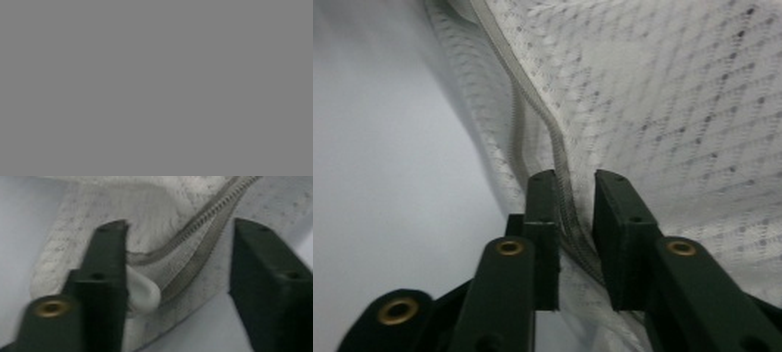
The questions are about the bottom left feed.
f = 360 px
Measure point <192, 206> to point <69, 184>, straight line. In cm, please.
~8.4 centimeters
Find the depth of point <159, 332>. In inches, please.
Approximately 5.1 inches.
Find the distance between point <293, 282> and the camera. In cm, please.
It's roughly 7.1 centimeters from the lens.
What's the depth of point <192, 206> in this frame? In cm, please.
It's 9.6 centimeters away.
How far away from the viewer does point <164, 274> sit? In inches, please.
Depth: 4.5 inches.
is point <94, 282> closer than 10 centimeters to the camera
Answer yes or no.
Yes
